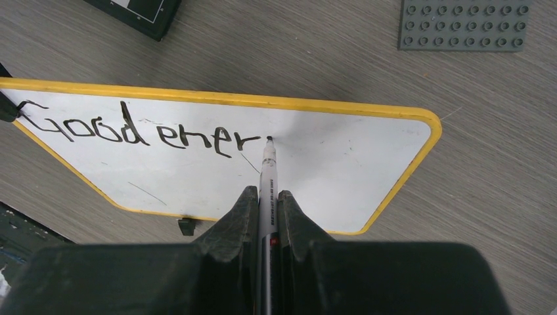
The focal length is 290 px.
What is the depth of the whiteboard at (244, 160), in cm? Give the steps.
Real size ≈ 29.3 cm
Edges: (41, 144), (409, 173)
Apparent size = √((409 − 41)² + (173 − 144)²) = 369 px
Distance from the camera = focal length × real size ÷ apparent size = 290 × 29.3 ÷ 369 = 23.0 cm
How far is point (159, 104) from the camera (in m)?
0.18
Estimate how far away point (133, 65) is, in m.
0.35
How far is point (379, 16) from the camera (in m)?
0.32
